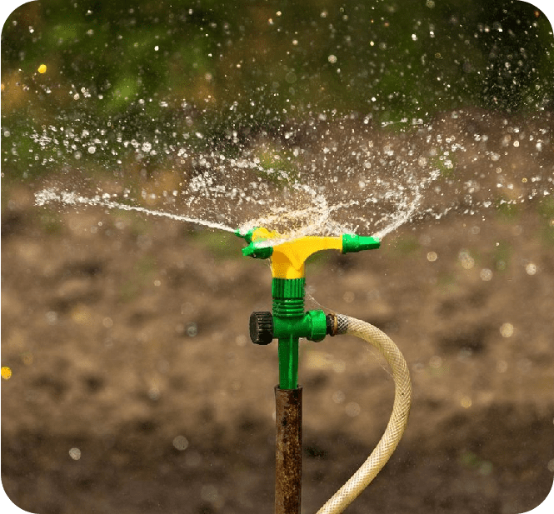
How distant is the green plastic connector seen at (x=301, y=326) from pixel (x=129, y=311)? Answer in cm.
roughly 23.8 cm
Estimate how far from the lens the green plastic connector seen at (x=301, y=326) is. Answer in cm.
roughly 103.9 cm
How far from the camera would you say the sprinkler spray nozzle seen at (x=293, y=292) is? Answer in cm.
roughly 103.1 cm
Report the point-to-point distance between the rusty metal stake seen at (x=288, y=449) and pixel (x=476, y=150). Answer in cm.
roughly 39.8 cm
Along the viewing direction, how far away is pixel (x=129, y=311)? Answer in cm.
roughly 118.1 cm
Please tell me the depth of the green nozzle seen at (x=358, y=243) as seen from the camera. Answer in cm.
roughly 105.4 cm
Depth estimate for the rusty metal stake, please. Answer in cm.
roughly 105.3 cm
